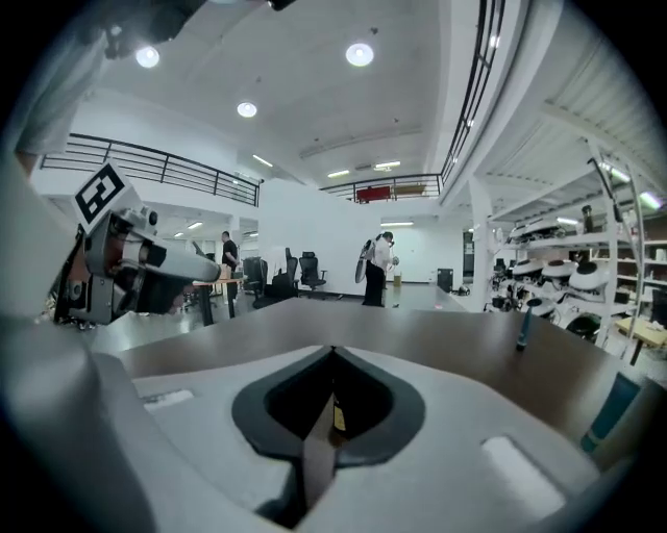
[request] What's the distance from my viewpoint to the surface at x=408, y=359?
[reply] 1.0 feet.
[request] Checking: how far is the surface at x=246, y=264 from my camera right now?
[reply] 13.4 feet.
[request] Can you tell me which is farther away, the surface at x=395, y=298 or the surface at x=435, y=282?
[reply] The surface at x=435, y=282.
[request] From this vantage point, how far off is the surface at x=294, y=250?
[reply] 14.0 feet.
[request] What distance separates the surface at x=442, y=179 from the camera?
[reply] 13.1 feet.
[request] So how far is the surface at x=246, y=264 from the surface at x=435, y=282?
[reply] 20.2 feet.
